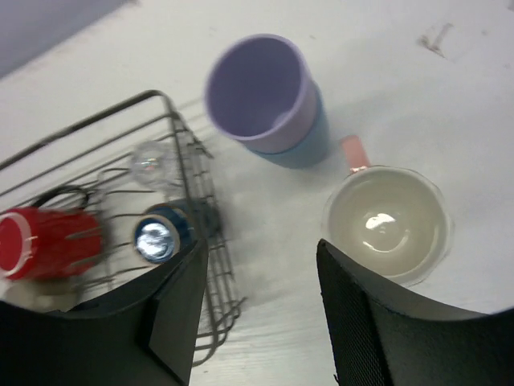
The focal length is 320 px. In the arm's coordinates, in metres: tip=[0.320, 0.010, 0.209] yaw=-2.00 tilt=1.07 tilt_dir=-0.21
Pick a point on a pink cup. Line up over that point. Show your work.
Pink cup: at (387, 221)
Spot straight below the gripper: (330, 241)
Error right in the picture: about 0.056 m
Error up in the picture: about 0.019 m
Picture right, in the arm's axes = (cos(yaw), sin(yaw)) = (cos(-2.00), sin(-2.00)) = (-0.416, -0.909)
Picture up, in the arm's axes = (-sin(yaw), cos(yaw)) = (0.909, -0.416)
Move = error right * picture right + error up * picture up = 0.056 * (-0.416, -0.909) + 0.019 * (0.909, -0.416) = (-0.006, -0.059) m
Goal = tip + move = (0.320, 0.010) + (-0.006, -0.059) = (0.314, -0.049) m
Length of the move = sqrt((-0.006)^2 + (-0.059)^2) = 0.059 m
Lined up already (within 0.02 m)? 0.059 >= 0.02, so no
